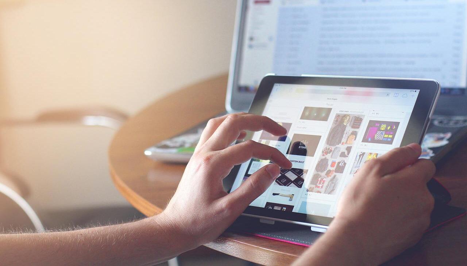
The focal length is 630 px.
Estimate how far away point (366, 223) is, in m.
0.639
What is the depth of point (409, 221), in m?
0.651
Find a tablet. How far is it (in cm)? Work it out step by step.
Pixel: (330, 139)
Edge pixels: (230, 191), (434, 81)
Size in the image = sqrt((434 - 230)^2 + (191 - 81)^2) = 232 px
Actual size ≈ 27.5 cm
Depth = focal length * actual size / size in the image = 630 * 27.5 / 232 = 74.7 cm
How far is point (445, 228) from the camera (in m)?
0.702
